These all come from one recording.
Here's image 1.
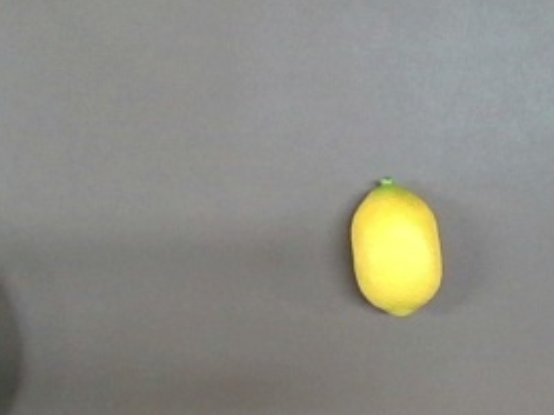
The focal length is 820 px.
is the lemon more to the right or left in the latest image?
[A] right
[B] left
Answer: [A] right
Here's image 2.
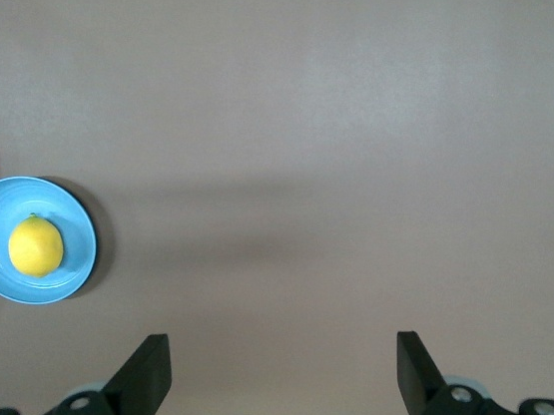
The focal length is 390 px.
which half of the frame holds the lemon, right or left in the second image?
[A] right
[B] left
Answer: [B] left
